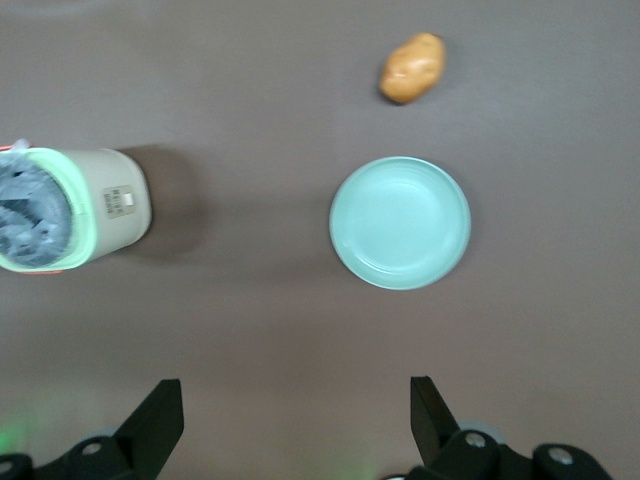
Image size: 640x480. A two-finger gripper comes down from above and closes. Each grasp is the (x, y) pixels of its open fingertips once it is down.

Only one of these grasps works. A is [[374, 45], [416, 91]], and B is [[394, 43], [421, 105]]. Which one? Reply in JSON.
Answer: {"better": "B", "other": "finger_hits_object"}

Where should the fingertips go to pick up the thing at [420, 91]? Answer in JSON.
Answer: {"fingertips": [[395, 43], [429, 99]]}

